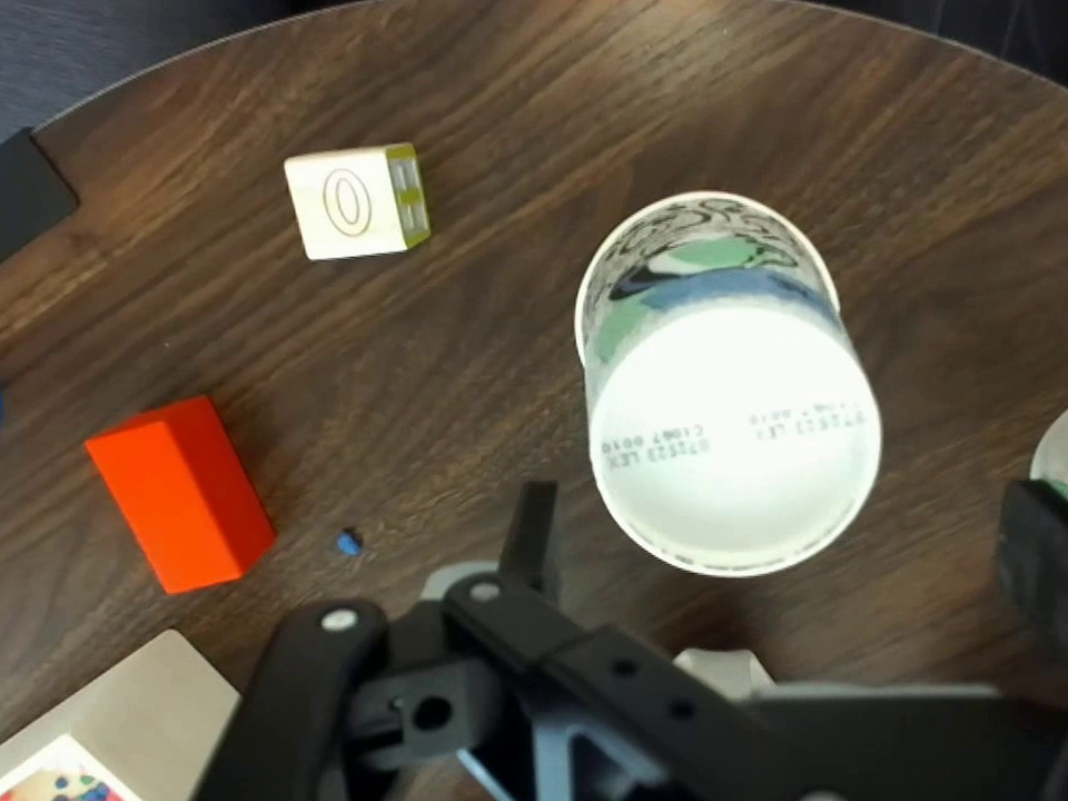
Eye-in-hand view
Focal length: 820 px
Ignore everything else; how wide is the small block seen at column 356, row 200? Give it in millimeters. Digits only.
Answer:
39
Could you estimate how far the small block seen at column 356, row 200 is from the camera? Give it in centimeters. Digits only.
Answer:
23.9
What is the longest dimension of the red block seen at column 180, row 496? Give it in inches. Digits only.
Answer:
2.5
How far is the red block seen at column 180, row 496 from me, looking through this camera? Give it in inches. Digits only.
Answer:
10.7
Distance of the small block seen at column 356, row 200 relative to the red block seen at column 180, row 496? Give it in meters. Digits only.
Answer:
0.118
